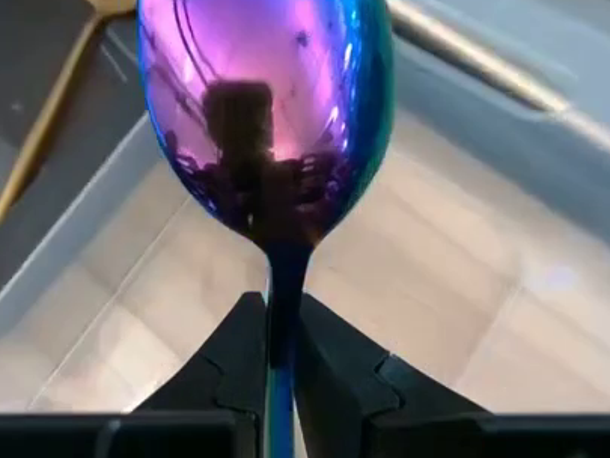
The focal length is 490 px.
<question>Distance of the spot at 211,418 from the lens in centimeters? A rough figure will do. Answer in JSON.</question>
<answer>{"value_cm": 3}</answer>
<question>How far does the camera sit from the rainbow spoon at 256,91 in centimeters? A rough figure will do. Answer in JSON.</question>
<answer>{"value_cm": 8}</answer>
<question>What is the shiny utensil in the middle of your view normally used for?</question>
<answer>It is normally used for eating, scooping or stirring food.</answer>
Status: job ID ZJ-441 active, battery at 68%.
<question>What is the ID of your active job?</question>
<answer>ZJ-441</answer>
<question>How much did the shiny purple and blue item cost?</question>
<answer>I can't tell its price from the photo.</answer>
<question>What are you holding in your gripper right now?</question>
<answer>A shiny, rainbow-coloured spoon.</answer>
